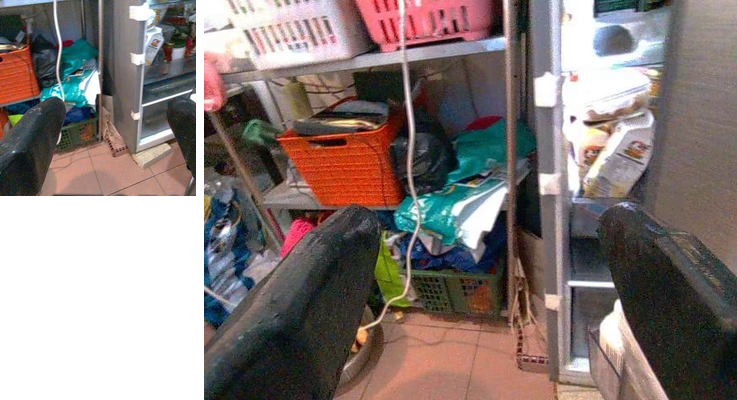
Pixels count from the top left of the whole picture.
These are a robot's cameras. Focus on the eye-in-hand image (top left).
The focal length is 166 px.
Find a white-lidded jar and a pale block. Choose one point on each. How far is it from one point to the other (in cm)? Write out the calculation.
White-lidded jar: at (177, 47), depth: about 76.7 cm
Pale block: at (151, 154), depth: about 87.2 cm
Offset in the image plane: about 54.0 cm
Depth offset = 87.2 - 76.7 = 10.5 cm
Distance = sqrt(offset in the image plane^2 + depth offset^2) = sqrt(54.0^2 + 10.5^2) = 55.0 cm
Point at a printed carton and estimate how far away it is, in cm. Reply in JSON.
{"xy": [154, 40], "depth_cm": 68.3}
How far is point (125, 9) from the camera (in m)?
0.514
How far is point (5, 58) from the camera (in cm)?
54.0
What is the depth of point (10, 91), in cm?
61.4
